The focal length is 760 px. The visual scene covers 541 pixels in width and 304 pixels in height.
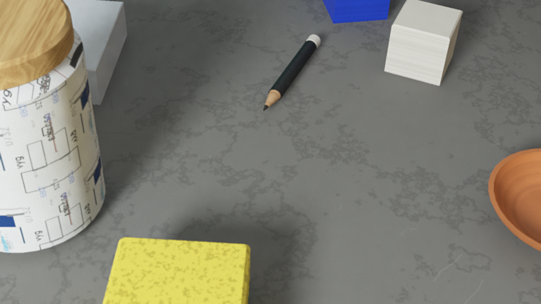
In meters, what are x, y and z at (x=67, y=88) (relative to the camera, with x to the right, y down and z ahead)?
(-0.097, -0.030, 0.364)

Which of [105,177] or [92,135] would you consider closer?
[92,135]

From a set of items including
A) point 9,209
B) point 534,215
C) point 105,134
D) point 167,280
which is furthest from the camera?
point 105,134

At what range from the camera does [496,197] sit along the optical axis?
1.443ft

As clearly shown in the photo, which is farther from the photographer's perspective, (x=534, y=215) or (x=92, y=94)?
(x=92, y=94)

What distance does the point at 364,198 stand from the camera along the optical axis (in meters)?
0.46

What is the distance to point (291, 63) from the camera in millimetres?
539

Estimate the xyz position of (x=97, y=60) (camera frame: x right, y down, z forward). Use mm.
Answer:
(-114, -60, 500)

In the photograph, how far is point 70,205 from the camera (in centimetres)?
40.3

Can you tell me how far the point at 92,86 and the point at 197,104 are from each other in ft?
0.23

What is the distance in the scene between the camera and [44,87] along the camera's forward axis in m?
0.35

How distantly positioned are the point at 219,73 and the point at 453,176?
0.18 m

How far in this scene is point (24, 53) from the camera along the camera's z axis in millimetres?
340

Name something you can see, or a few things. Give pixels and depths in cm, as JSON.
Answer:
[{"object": "pen", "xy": [292, 70], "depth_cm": 53.3}, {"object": "block", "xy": [422, 41], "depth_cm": 52.3}]

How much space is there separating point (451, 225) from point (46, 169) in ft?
0.75

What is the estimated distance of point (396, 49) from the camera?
1.755 feet

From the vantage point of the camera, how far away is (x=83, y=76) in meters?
0.38

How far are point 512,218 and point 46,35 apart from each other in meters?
0.28
